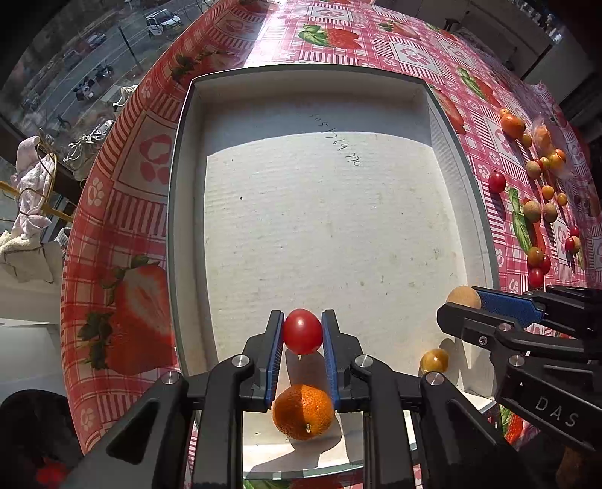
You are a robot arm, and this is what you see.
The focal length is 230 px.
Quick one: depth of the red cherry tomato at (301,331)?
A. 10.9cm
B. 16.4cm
A
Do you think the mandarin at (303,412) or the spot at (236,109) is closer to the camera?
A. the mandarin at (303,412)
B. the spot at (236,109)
A
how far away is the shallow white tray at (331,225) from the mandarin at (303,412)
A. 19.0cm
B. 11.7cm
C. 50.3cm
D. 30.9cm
B
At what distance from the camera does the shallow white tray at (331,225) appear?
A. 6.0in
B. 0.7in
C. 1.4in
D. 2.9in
A
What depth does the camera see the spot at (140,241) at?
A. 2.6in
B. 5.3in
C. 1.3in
B
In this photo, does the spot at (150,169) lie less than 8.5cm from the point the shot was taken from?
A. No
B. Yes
A
